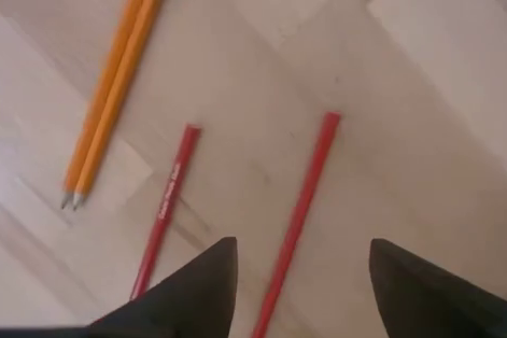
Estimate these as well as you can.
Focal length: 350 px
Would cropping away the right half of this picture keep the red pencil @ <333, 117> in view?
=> No
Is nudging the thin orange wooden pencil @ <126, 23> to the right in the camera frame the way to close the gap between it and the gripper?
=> Yes
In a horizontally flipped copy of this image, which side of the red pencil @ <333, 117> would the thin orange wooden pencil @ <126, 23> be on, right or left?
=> Right
